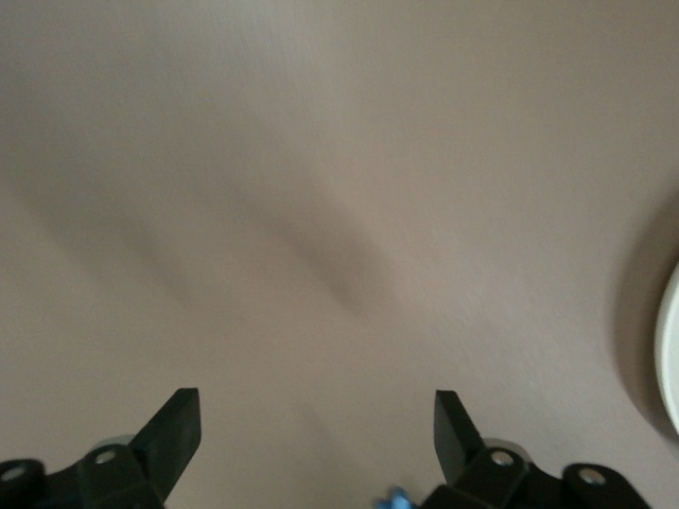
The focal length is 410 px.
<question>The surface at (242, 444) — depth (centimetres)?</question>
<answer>Depth: 24.8 cm.</answer>
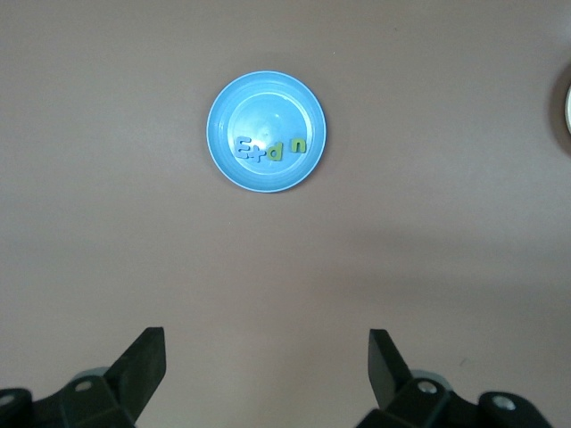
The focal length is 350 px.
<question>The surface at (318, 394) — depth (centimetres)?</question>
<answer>Depth: 64.6 cm.</answer>
